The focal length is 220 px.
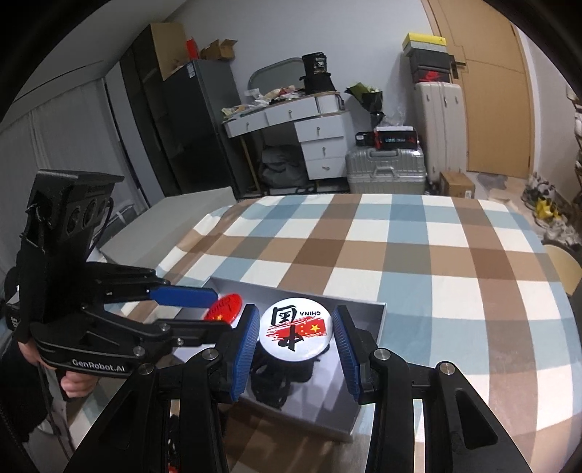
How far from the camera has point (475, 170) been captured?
1408 mm

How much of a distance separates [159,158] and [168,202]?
210.6 centimetres

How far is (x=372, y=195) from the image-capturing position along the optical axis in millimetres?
443

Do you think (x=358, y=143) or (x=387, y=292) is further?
(x=358, y=143)

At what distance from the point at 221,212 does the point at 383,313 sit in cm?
49.2

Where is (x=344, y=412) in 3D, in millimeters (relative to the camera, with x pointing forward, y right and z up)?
(144, 38, -128)

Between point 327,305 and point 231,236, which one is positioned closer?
point 327,305

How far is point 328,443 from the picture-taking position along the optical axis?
12.7cm

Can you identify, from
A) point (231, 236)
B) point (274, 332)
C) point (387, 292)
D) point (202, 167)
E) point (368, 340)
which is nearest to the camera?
point (368, 340)

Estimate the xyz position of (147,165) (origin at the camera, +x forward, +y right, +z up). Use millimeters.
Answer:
(2272, -1929, 1137)

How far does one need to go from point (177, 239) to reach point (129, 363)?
1.420ft

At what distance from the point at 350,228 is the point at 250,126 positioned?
5.126 ft

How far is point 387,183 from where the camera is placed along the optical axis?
117.8 centimetres

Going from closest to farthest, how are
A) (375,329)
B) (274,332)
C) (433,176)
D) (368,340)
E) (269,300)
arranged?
(368,340), (274,332), (375,329), (269,300), (433,176)

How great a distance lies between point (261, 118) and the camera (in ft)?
4.755

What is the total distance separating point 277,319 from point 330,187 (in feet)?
5.393

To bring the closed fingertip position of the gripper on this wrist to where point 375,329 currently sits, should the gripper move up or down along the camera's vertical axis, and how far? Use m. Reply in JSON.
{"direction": "down", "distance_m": 0.026}

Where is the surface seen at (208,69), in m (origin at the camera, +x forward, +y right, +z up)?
(1.363, -0.782, 1.616)

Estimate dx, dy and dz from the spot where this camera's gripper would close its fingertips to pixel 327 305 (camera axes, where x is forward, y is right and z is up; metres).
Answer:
(0.049, 0.024, -0.006)

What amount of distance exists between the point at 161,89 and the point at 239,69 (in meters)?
0.844

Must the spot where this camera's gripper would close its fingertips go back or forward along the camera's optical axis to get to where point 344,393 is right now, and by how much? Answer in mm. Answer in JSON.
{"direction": "forward", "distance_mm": 30}

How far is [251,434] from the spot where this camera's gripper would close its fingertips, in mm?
127

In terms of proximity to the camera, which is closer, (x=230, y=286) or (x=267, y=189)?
(x=230, y=286)

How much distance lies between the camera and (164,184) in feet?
7.862

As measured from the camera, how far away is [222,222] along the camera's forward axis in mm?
501

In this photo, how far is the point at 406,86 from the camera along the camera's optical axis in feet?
4.122

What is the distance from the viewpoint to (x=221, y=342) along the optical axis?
0.286ft
